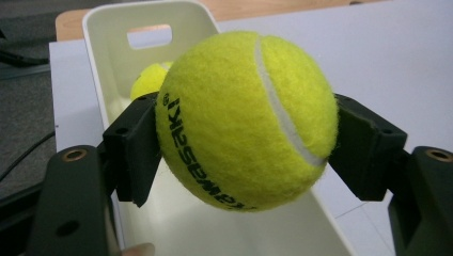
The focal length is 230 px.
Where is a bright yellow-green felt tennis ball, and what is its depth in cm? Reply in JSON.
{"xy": [247, 118], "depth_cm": 5.5}
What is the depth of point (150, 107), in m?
0.088
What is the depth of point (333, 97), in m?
0.072
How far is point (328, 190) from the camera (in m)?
0.224
